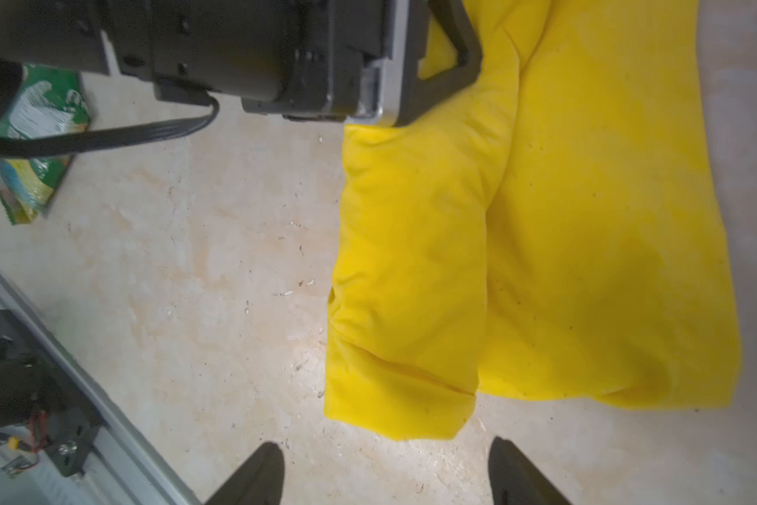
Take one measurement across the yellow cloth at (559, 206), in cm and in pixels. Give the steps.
True size ≈ 19.2 cm
Endpoints: (340, 233), (713, 188)
Size in the image = √((713 - 340)² + (233 - 188)²) = 376 px
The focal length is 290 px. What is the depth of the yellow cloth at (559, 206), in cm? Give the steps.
Distance = focal length × true size / size in the image = 290 × 19.2 / 376 = 14.8 cm
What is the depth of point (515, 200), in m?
0.173
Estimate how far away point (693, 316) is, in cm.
14.7
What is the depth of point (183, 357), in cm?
26.8
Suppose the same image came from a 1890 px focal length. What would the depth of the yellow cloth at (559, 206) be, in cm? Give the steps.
Distance = focal length × true size / size in the image = 1890 × 19.2 / 376 = 96.5 cm
